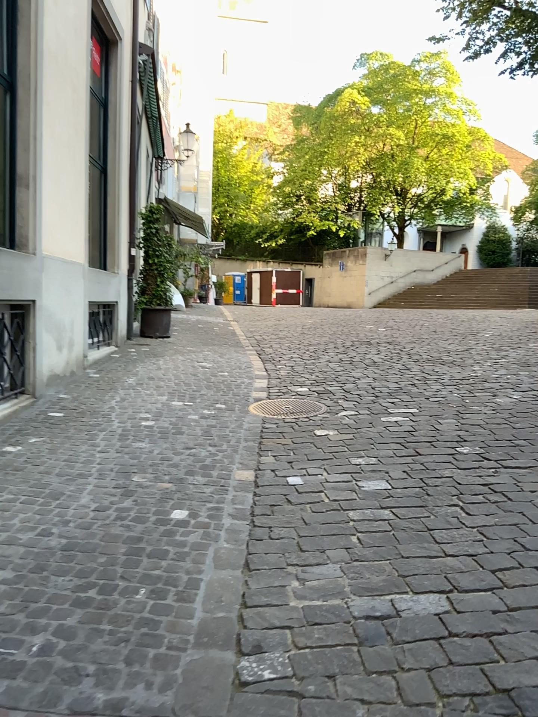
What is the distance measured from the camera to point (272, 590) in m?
2.38

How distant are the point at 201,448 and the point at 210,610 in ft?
6.30

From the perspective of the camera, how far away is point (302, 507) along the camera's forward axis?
321 cm

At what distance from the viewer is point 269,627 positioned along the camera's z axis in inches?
84.5

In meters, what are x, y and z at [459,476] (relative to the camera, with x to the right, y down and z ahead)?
(1.19, 0.78, 3.72)

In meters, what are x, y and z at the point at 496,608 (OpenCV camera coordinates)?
(0.88, 0.99, 2.31)

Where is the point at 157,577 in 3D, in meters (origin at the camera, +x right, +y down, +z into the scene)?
(-0.45, 0.93, 2.45)

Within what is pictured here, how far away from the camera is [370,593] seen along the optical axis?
2.37 meters

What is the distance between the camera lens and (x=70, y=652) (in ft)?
6.49

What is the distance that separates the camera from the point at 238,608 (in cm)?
227

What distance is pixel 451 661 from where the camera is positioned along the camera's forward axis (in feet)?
6.57

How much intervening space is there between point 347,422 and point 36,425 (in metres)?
2.41

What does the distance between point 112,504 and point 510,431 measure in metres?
3.07

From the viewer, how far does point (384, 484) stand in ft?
11.7

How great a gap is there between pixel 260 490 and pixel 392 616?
131cm

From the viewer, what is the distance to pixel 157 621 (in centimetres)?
215

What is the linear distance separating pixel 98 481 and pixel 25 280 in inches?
76.7
